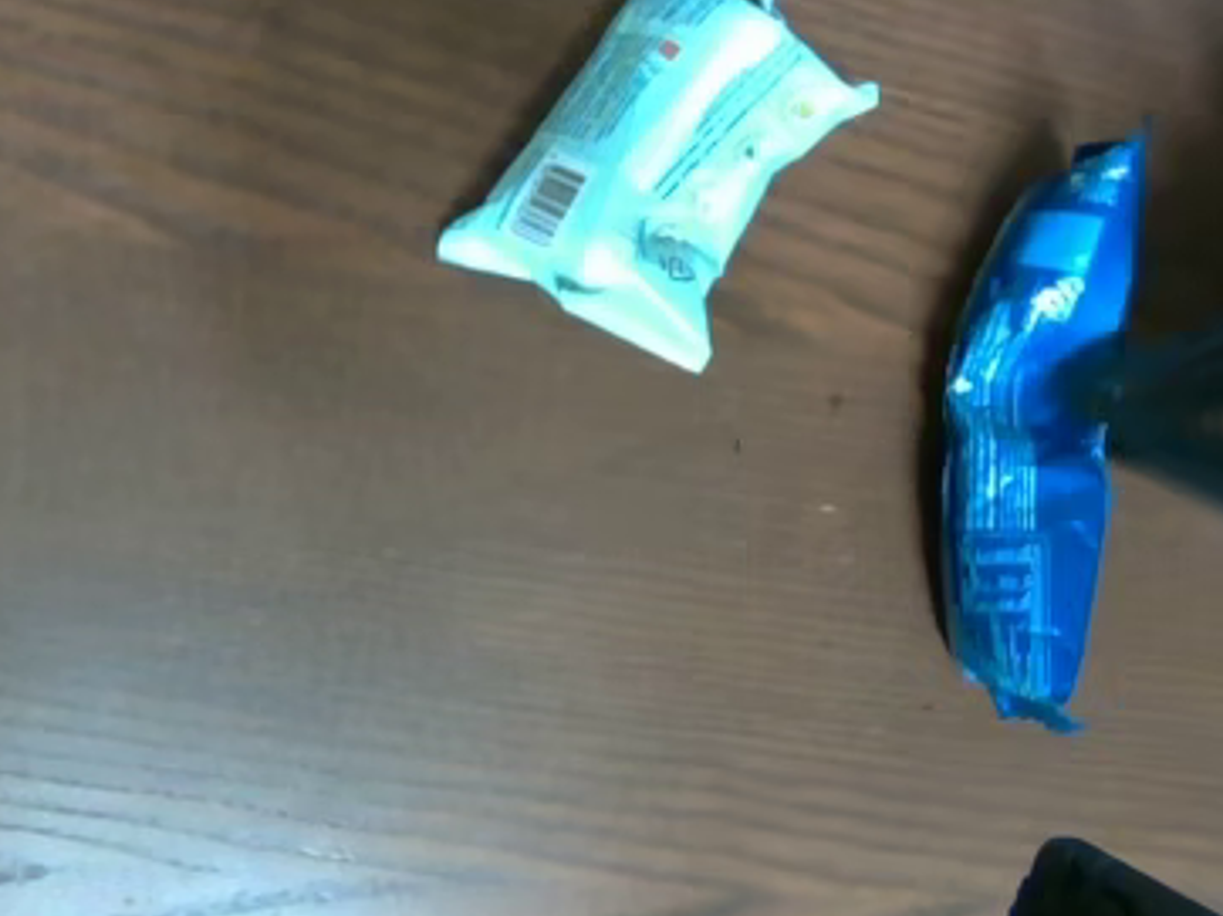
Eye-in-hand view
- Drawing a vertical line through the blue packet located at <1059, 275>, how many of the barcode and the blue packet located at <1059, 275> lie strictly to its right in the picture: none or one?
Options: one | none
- none
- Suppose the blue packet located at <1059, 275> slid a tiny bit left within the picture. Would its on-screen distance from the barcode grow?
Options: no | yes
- no
